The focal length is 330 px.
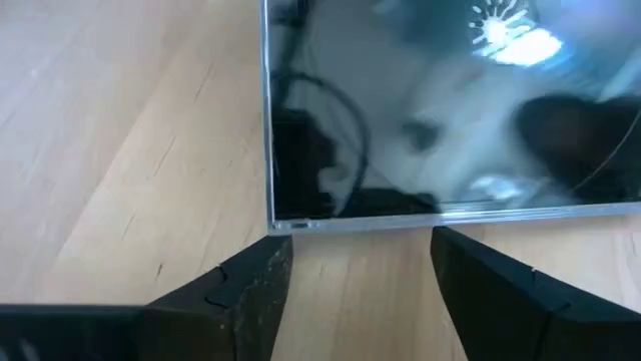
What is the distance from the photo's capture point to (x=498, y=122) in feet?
0.388

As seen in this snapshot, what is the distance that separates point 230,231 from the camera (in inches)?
4.48

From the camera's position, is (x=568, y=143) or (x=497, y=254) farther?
(x=568, y=143)

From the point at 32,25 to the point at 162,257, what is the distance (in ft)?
0.445

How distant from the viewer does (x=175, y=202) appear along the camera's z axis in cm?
11.7

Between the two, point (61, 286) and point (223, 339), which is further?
point (61, 286)

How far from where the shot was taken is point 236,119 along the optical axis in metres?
0.134

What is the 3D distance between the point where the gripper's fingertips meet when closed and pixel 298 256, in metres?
0.019

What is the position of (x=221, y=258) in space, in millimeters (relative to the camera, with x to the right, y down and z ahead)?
(-34, 25, 110)

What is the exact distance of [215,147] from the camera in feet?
0.419

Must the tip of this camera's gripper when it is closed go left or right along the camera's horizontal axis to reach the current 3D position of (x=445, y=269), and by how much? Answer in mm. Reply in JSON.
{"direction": "right", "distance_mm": 25}

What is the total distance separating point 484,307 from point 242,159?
3.70 inches

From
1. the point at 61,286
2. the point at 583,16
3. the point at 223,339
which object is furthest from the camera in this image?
the point at 583,16

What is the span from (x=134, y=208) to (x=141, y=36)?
0.289 ft

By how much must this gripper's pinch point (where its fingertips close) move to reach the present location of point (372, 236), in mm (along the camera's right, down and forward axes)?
(7, -1, 6)

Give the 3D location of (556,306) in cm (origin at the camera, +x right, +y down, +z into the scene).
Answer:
(4.1, 2.2, 5.7)

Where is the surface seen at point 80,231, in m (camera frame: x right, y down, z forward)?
(-0.084, 0.016, 0.111)

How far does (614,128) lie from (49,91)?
227 millimetres

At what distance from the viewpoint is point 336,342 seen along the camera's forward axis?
0.329ft

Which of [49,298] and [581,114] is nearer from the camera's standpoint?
[49,298]

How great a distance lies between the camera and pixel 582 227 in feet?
0.401

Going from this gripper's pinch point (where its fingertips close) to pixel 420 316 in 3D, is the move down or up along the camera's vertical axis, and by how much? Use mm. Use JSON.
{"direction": "down", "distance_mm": 24}

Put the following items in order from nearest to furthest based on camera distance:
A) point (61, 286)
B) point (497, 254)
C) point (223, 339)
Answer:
point (223, 339) → point (497, 254) → point (61, 286)

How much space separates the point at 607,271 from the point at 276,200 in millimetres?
121

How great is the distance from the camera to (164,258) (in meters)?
0.108

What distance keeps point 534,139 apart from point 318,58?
0.085 m

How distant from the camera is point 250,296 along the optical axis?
68mm
